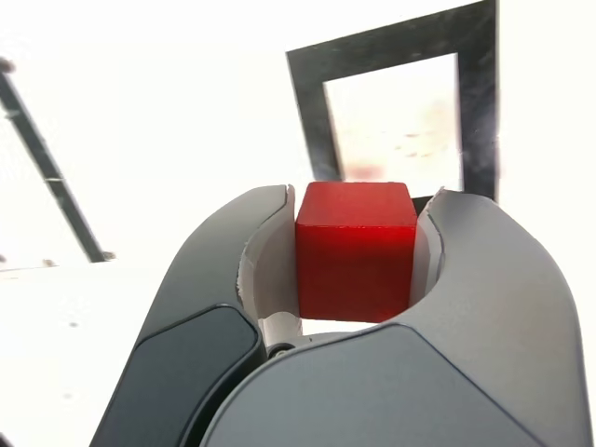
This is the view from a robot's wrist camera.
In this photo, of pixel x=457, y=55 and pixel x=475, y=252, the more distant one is pixel x=457, y=55.
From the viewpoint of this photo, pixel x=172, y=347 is 6.7 centimetres away.
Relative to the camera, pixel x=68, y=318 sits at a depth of 32.1 centimetres.
